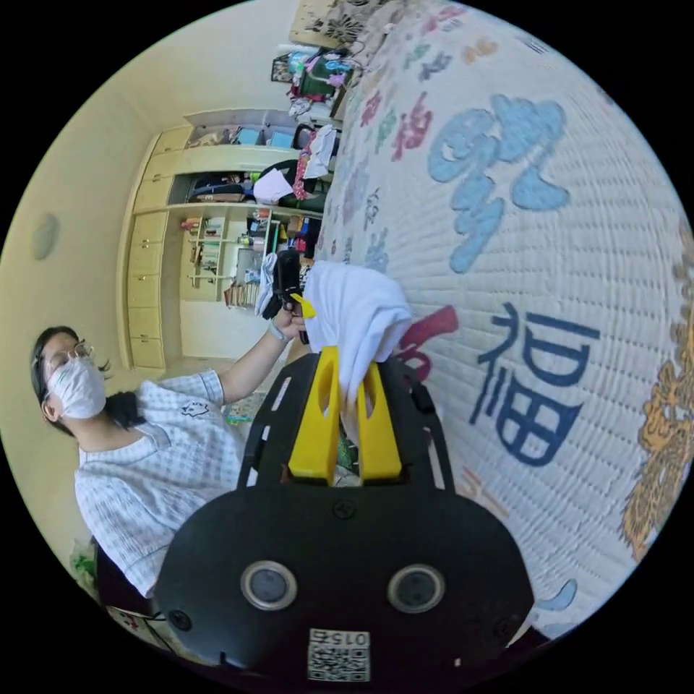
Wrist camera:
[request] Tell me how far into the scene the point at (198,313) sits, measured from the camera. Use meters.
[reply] Approximately 2.86 m
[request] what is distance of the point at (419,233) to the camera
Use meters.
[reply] Approximately 0.21 m
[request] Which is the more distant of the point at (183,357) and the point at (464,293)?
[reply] The point at (183,357)
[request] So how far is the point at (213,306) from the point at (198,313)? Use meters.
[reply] Approximately 0.31 m
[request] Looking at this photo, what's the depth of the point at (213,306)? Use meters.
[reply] Approximately 2.89 m
